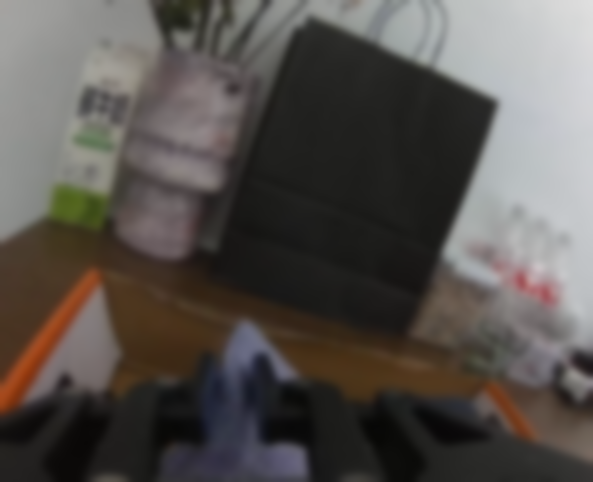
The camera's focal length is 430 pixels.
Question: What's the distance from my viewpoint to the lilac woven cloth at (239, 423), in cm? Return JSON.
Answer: {"result_cm": 13.4}

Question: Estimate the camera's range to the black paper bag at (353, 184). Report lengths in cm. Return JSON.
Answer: {"result_cm": 47.9}

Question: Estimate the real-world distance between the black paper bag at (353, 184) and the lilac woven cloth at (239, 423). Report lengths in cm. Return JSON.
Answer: {"result_cm": 37.7}

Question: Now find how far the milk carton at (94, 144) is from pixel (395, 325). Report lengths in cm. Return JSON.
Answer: {"result_cm": 43.1}

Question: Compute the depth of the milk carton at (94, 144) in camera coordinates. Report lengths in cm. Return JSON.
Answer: {"result_cm": 45.1}

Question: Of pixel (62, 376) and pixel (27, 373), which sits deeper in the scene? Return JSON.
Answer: {"result": "pixel (62, 376)"}

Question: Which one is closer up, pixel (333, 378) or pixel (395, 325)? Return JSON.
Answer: {"result": "pixel (333, 378)"}

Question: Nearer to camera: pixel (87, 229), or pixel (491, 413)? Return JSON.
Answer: {"result": "pixel (491, 413)"}

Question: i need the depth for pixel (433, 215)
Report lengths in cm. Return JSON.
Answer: {"result_cm": 48.9}

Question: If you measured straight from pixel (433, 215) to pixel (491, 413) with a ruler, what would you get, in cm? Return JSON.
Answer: {"result_cm": 25.0}

